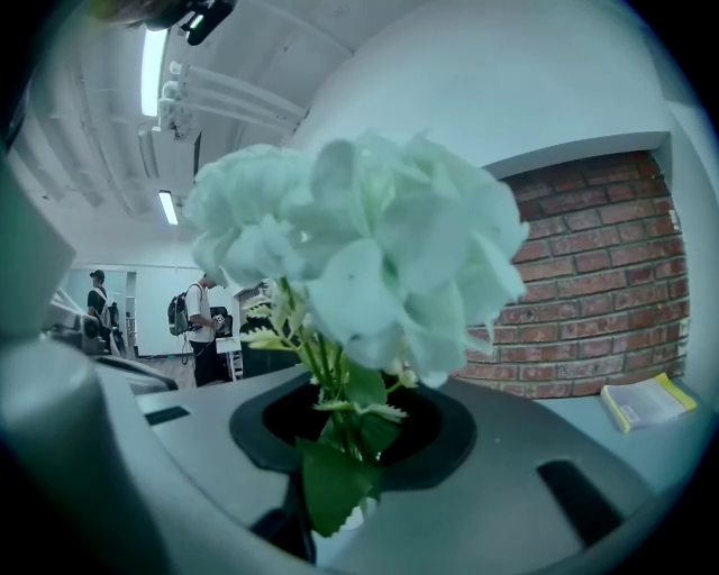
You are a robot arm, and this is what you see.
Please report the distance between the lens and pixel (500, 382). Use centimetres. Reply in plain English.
I'd estimate 38.9cm.

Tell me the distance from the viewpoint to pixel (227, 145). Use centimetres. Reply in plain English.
Approximately 158.4cm.

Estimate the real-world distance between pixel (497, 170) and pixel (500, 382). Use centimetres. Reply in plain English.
Just about 62.2cm.

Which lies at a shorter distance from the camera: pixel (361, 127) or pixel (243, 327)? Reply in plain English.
The closer one is pixel (361, 127).

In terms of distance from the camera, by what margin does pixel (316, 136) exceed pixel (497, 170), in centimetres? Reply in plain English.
Approximately 63.1cm.

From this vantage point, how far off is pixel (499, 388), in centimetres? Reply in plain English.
38.9cm.

